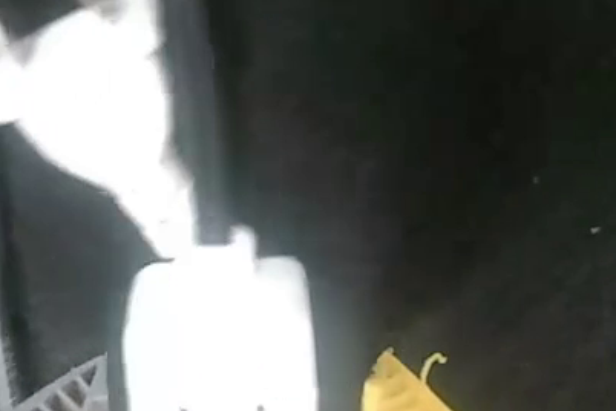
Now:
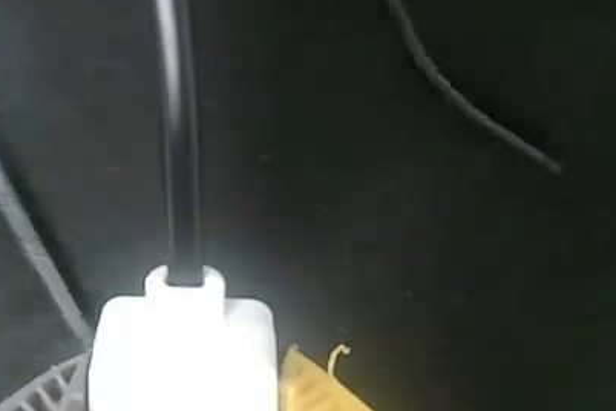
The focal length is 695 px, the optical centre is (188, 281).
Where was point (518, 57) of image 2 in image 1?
out of view
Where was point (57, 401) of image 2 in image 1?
on the gripper
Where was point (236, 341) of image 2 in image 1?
moved
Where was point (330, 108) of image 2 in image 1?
out of view
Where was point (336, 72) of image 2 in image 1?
out of view
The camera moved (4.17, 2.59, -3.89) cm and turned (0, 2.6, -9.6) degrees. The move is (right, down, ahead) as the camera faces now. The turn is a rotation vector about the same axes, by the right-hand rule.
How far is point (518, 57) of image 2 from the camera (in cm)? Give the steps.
In image 1: out of view, so can't triangulate
Estimated depth ≈ 14.9 cm
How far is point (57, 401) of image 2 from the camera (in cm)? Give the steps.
In image 1: it moves with the camera, so can't triangulate
Estimated depth ≈ 11.7 cm
